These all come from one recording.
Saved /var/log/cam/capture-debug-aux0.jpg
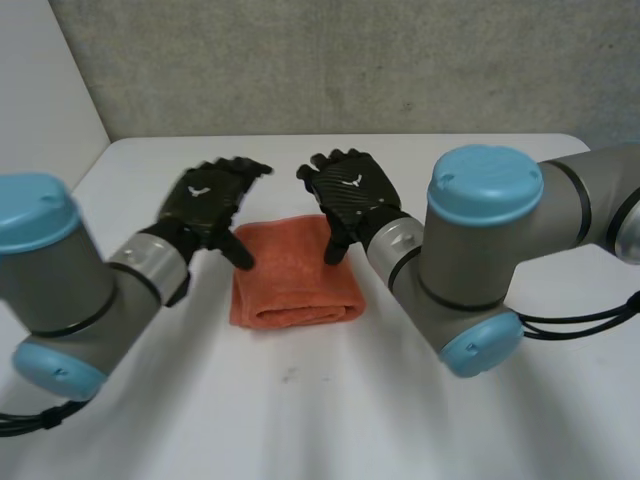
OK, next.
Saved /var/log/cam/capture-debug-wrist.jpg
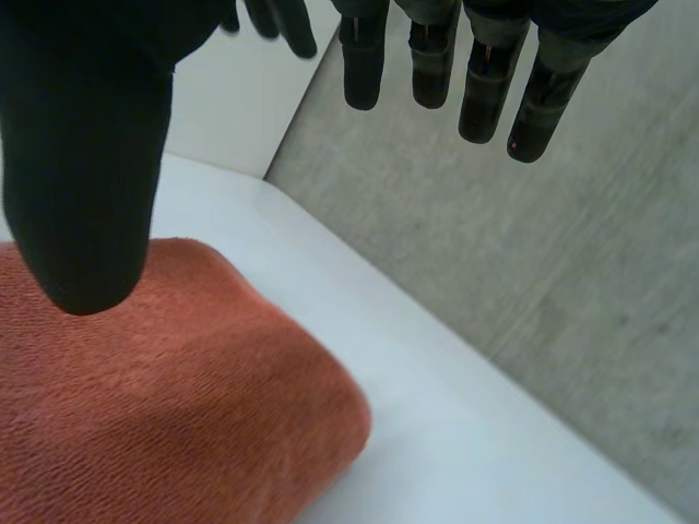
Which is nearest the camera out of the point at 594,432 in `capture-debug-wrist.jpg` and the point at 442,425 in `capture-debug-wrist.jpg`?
the point at 442,425 in `capture-debug-wrist.jpg`

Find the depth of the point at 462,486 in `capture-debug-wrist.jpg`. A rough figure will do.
approx. 33 cm

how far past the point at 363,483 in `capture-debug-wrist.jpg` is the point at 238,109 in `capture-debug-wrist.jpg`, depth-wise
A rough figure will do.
approx. 48 cm

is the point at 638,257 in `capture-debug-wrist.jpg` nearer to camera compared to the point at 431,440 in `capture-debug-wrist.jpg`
nope

